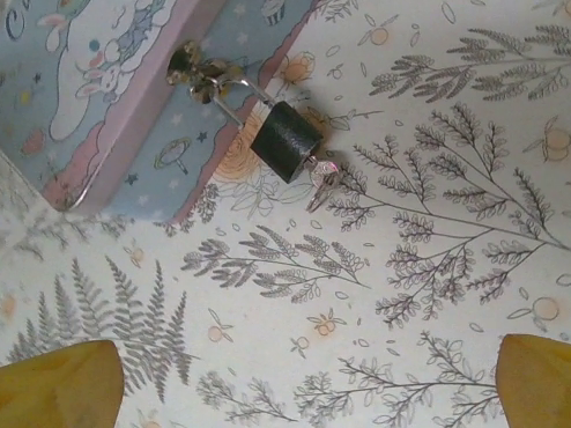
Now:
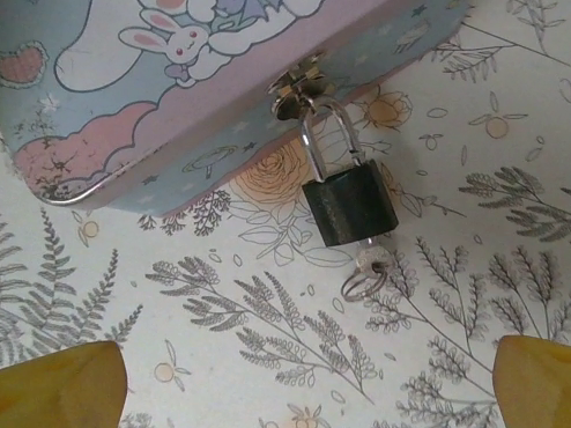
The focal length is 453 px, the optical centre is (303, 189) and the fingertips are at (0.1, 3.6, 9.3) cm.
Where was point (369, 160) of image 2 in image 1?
[279, 102]
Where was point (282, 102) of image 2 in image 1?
[194, 89]
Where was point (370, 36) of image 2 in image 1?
[230, 18]
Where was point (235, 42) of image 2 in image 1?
[134, 61]
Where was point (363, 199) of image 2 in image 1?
[284, 130]
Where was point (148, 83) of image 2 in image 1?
[97, 112]
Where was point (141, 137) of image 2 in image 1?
[101, 144]
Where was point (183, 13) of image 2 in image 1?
[104, 63]
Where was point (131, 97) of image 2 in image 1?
[90, 125]
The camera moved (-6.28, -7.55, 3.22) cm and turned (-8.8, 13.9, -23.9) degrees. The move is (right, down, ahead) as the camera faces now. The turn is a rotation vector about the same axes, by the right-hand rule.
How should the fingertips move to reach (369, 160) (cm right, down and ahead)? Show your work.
In image 1: (279, 102)
Lens distortion: small
Corrected for the turn = (279, 102) rotated by (8.8, -13.9, 23.9) degrees = (221, -2)
Shift in y = -2 - 160 = -162 px
Pixels from centre = -2 - 189 = -191 px
Depth = (focal length * move down - pixels from centre * move ahead) / shift = (453 * (-7.55) - (-191) * 3.22) / (-162) = (-3420.15 - (-615.02)) / (-162) = -2805.13 / (-162) = 17.3 cm
Right of the camera = (x - centre x) * depth / focal length = (369 - 303) * 17.3 / 453 = 2.5 cm
Down from the camera = (y - centre y) * depth / focal length = (160 - 189) * 17.3 / 453 = -1.1 cm
Offset = (right, down, depth) - fingertips = (2.5, -1.1, 17.3) - (0.1, 3.6, 9.3) = (2.4, -4.7, 8.0) cm
Would the fingertips close on that exact spot? no
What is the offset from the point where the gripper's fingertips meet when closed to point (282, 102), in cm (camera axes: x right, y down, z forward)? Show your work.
In image 1: (194, 89)
Lens distortion: small
Corrected for the turn = (194, 89) rotated by (8.8, -13.9, 23.9) degrees = (136, -64)
Shift in y = -64 - 102 = -166 px
Pixels from centre = -64 - 189 = -253 px
Depth = (focal length * move down - pixels from centre * move ahead) / shift = (453 * (-7.55) - (-253) * 3.22) / (-166) = (-3420.15 - (-814.66)) / (-166) = -2605.49 / (-166) = 15.7 cm
Right of the camera = (x - centre x) * depth / focal length = (282 - 303) * 15.7 / 453 = -0.7 cm
Down from the camera = (y - centre y) * depth / focal length = (102 - 189) * 15.7 / 453 = -3.0 cm
Offset = (right, down, depth) - fingertips = (-0.7, -3.0, 15.7) - (0.1, 3.6, 9.3) = (-0.8, -6.6, 6.4) cm
Would the fingertips close on that exact spot? no
